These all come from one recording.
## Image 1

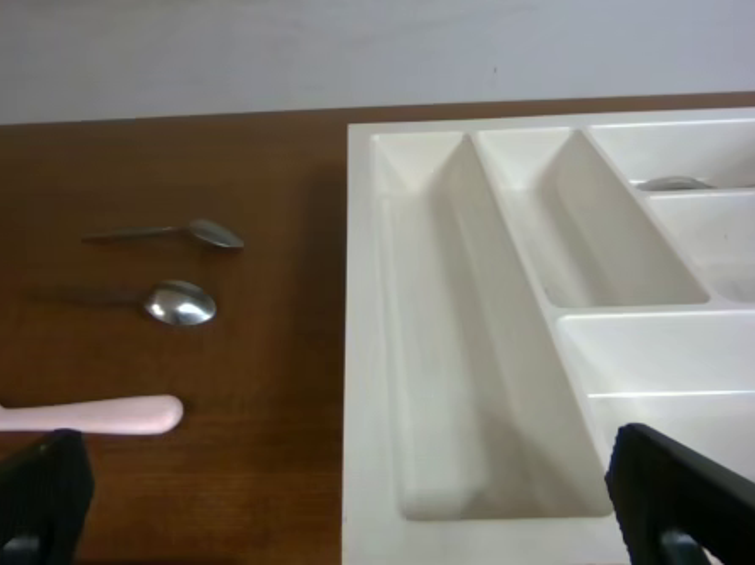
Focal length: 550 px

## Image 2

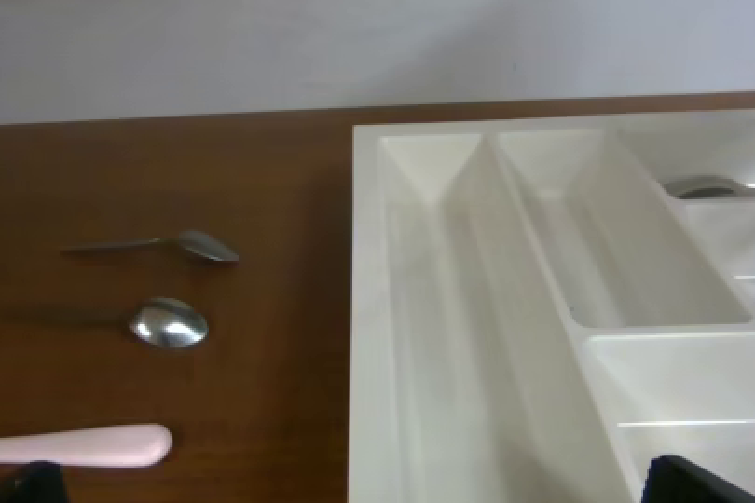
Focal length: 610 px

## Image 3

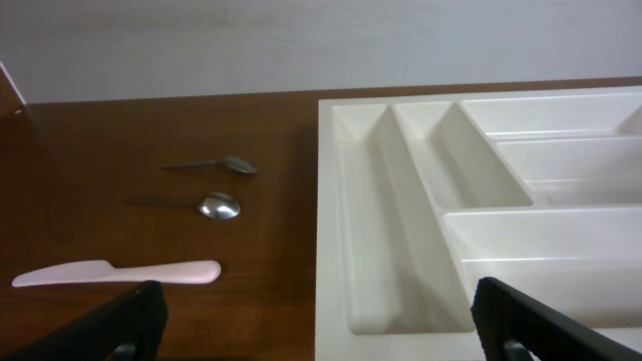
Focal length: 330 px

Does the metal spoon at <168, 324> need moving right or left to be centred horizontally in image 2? right
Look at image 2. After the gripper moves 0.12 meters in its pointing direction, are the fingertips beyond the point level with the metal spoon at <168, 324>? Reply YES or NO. NO
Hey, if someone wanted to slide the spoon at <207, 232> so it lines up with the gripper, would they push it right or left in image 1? right
